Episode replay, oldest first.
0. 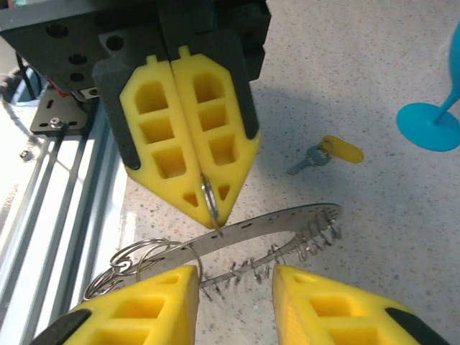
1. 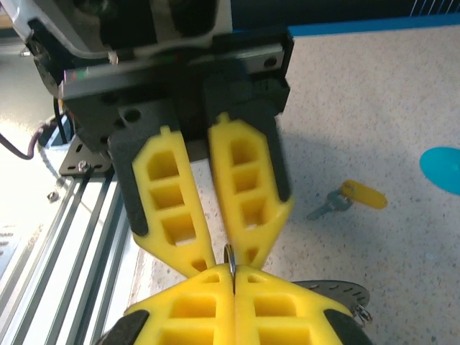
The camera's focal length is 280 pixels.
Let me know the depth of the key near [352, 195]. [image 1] 0.31 meters
